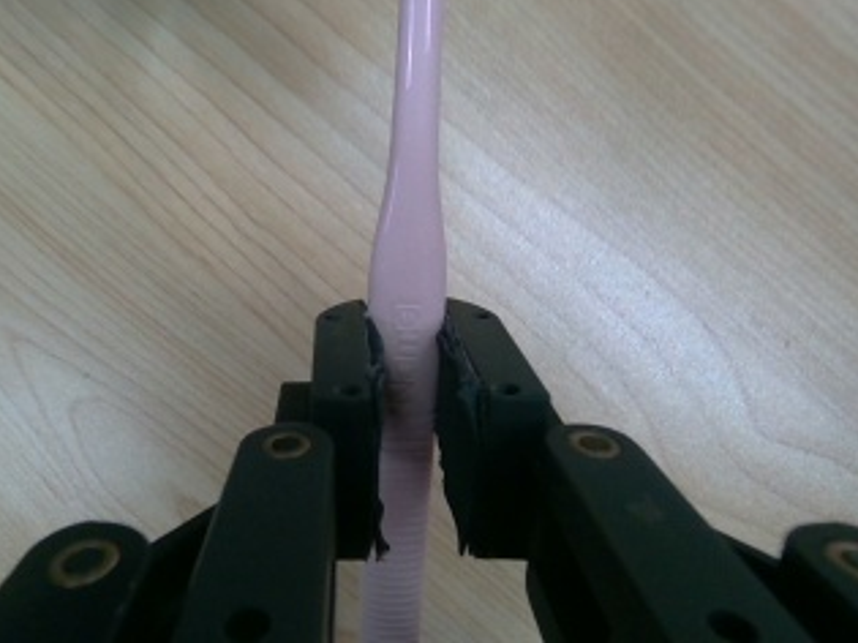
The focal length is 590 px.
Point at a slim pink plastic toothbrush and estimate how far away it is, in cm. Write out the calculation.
Pixel: (409, 257)
Edges: (371, 315), (442, 316)
Span in the image = sqrt((442 - 371)^2 + (316 - 315)^2) = 71 px
True span: about 1.1 cm
Depth = focal length * true span / span in the image = 590 * 1.1 / 71 = 9.1 cm
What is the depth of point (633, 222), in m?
0.160
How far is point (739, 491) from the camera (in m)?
0.155
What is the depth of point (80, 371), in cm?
17.6
